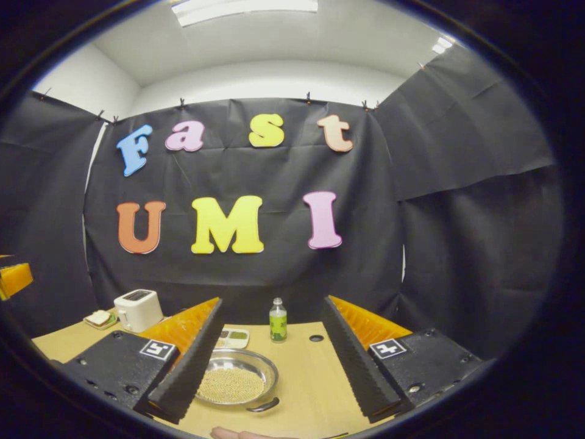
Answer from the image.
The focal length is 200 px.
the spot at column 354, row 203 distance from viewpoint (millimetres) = 995
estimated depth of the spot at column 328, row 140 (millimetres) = 1044
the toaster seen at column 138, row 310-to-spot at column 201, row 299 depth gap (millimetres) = 340
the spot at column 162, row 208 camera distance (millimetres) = 819
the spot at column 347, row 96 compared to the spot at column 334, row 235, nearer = spot at column 334, row 235
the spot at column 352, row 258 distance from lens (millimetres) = 943
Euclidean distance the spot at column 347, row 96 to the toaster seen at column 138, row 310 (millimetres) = 2213
